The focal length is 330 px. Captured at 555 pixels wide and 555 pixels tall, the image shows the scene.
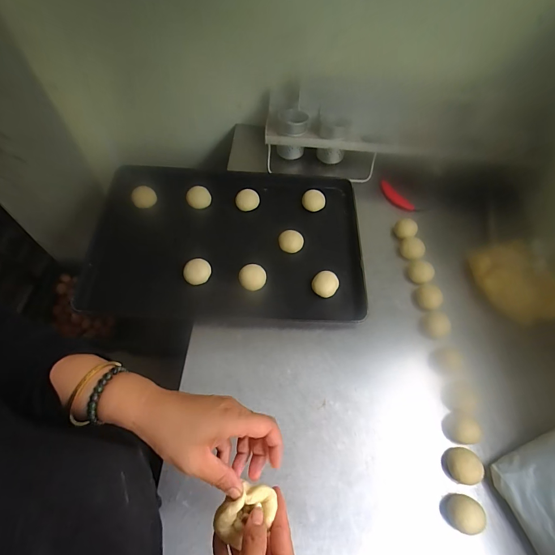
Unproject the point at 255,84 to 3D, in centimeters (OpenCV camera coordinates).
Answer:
(-5.6, -48.1, 81.6)

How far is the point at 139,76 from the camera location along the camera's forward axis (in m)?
0.916

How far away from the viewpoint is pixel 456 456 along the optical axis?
0.575 metres

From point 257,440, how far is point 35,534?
23.2 centimetres

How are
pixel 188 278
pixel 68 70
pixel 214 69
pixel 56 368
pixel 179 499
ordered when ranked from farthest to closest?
pixel 68 70 → pixel 214 69 → pixel 188 278 → pixel 179 499 → pixel 56 368

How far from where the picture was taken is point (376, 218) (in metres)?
0.865

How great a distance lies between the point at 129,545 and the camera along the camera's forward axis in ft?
0.898

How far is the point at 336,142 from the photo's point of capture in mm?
845

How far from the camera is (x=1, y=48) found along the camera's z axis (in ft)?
2.232

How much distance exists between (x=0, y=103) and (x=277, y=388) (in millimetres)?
934

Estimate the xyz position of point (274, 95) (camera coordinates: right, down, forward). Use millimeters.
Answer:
(-7, -480, 863)

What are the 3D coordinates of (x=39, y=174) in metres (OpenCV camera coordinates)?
(-0.725, -0.315, 0.997)

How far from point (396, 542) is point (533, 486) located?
0.240m

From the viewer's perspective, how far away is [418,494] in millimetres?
567

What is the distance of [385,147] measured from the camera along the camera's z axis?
83.5 cm

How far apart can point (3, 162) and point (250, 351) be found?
3.095 feet

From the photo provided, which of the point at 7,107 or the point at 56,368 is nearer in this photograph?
the point at 56,368

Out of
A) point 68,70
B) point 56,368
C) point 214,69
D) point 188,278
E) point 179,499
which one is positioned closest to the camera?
point 56,368

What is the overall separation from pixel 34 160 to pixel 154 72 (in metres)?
0.435

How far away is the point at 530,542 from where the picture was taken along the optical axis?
1.737ft

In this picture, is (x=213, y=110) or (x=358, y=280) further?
(x=213, y=110)

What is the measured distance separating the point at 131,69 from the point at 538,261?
1126 millimetres

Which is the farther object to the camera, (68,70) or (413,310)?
(68,70)
